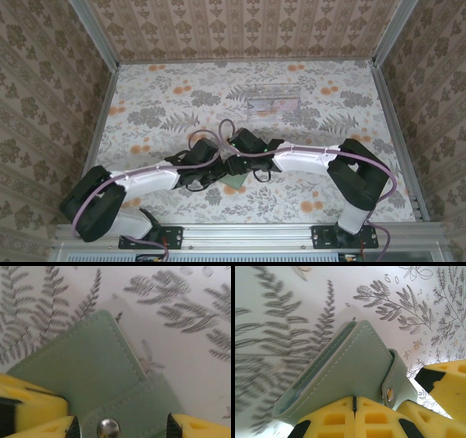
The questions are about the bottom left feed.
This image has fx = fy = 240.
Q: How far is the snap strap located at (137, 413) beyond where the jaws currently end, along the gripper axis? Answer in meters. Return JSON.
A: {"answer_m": 0.012}
